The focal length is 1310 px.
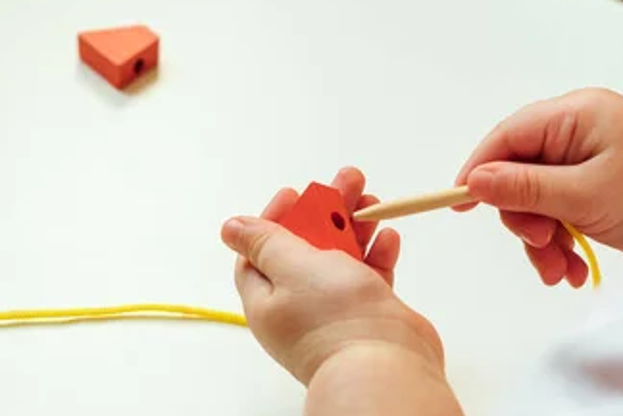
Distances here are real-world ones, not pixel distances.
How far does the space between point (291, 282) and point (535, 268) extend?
0.17 metres

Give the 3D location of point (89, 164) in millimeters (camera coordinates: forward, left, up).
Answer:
(702, 120, 23)

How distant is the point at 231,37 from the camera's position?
0.80 metres

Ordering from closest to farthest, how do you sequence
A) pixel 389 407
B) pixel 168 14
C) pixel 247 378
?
pixel 389 407 → pixel 247 378 → pixel 168 14

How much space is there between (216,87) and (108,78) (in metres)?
0.06

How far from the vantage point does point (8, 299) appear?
2.02 feet

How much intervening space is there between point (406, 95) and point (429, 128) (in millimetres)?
33

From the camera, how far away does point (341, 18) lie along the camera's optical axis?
83cm

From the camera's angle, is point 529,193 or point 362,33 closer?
point 529,193

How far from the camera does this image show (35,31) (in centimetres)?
79

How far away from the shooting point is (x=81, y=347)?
60 centimetres

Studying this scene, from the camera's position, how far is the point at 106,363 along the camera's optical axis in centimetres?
60

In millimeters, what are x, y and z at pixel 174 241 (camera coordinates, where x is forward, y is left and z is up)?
(664, 70, -17)

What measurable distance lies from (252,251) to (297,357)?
0.19ft

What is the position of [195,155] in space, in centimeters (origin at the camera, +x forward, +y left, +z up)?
(72, 6, 3)

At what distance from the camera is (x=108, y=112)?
2.43 ft

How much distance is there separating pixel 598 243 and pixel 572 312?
51 mm

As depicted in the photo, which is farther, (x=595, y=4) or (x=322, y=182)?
(x=595, y=4)

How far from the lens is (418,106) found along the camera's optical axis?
0.77m

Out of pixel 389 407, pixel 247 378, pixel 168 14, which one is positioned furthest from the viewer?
pixel 168 14

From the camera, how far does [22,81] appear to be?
0.75 metres

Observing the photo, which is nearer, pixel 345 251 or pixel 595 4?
pixel 345 251

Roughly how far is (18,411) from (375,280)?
0.17 meters
